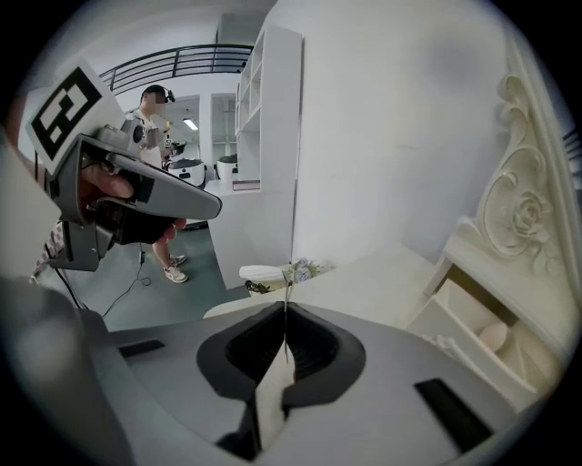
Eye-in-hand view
For this image, is point 312,289 less than 30 centimeters away from the camera? (Y/N) Y
Distance from camera to point 397,224: does it exceed 15 centimeters? (Y/N) Y
whats closer to the camera point 312,126 or point 217,313 point 217,313
Which has more distance from the camera: point 343,178 or point 370,244? point 343,178
What's the camera's distance to point 195,177? about 160.7 centimeters
how far is it point 312,289 to point 217,313 about 12.9 centimeters
I'm wondering how far point 370,244 is from point 397,224. about 12.8 centimeters
